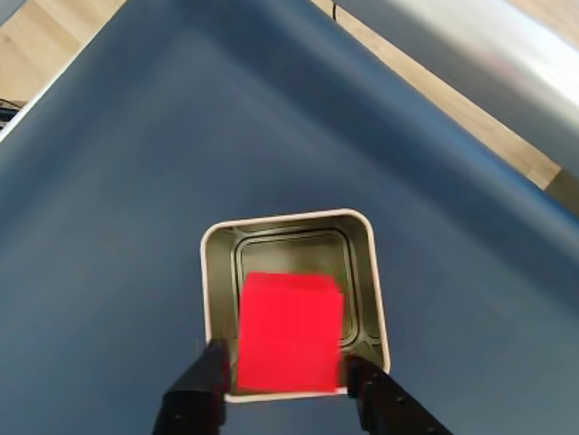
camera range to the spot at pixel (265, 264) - 18.9 cm
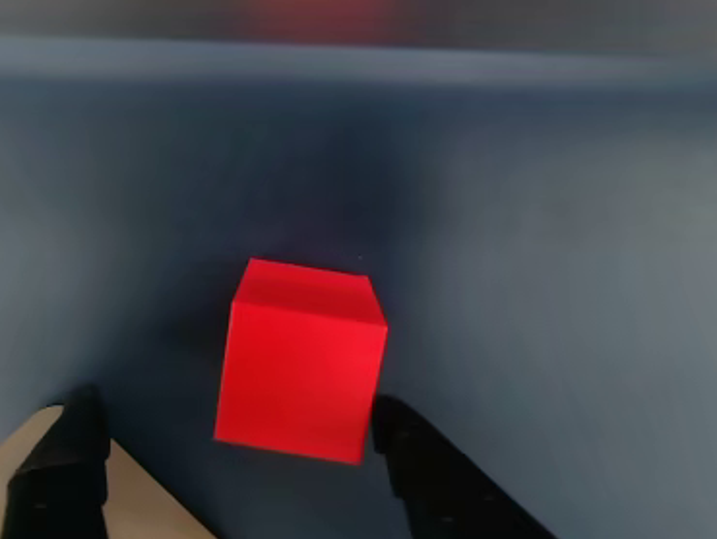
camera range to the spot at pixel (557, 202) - 11.4 cm
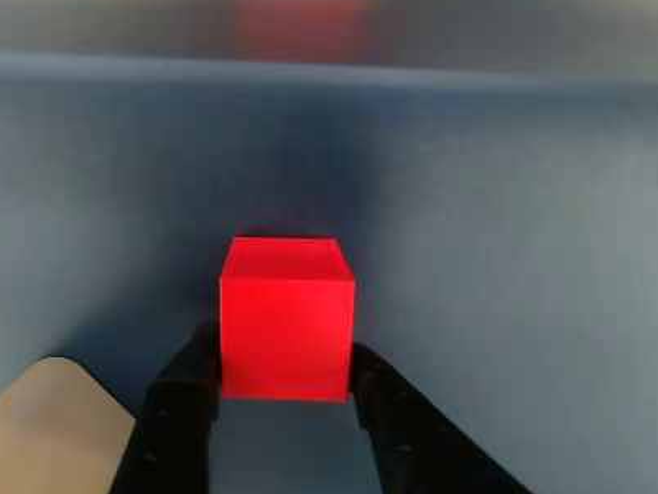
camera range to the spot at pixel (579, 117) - 12.2 cm
